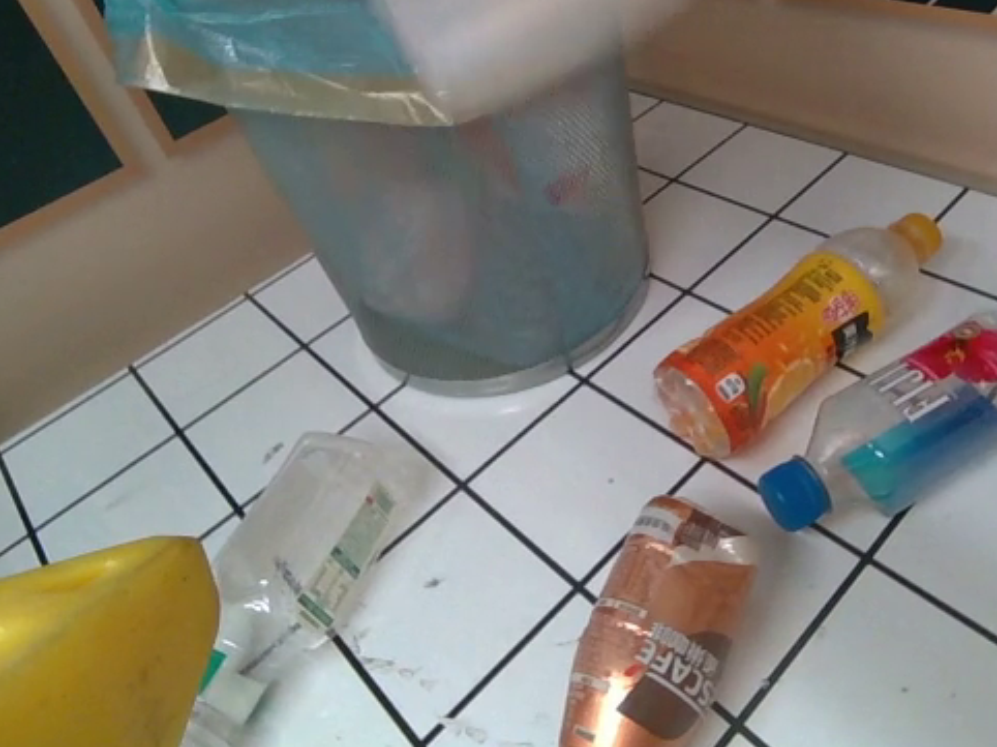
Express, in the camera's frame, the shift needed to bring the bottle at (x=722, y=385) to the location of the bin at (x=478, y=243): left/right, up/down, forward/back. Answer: Left: 0.127 metres, up: 0.073 metres and forward: 0.022 metres.
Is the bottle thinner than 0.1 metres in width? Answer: Yes.
